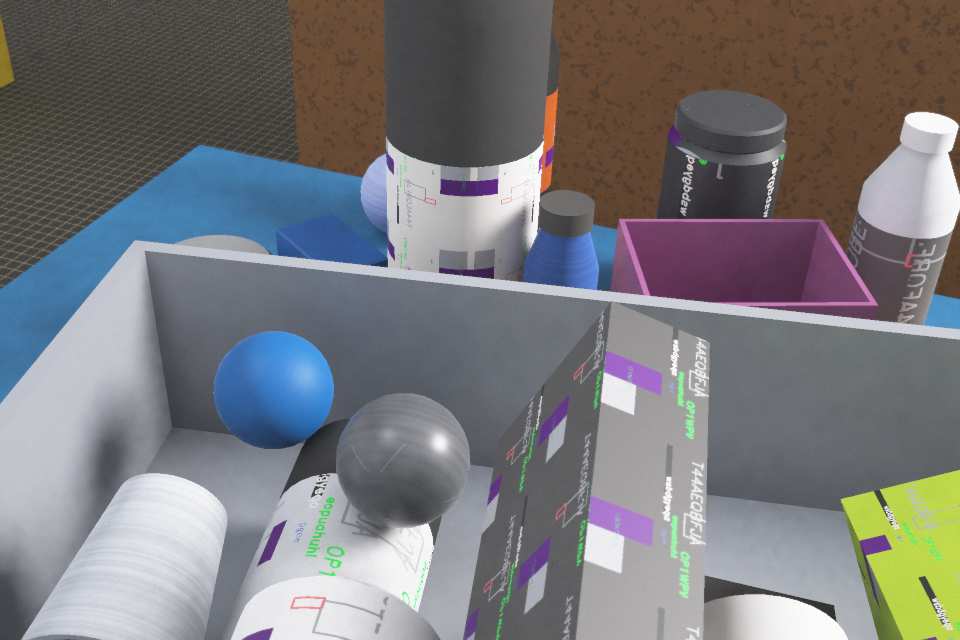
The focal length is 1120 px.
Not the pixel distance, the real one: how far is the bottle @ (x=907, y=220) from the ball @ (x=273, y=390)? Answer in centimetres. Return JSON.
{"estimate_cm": 39.2}
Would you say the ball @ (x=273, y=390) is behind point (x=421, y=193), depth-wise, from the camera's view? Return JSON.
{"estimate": false}
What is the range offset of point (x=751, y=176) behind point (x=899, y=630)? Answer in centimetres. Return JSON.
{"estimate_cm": 29.8}
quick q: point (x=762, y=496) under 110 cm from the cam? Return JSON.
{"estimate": true}
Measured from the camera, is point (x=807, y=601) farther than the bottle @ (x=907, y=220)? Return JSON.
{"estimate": false}
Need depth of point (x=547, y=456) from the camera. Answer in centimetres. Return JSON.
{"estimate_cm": 37.0}
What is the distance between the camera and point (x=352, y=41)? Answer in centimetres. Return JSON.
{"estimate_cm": 106.8}
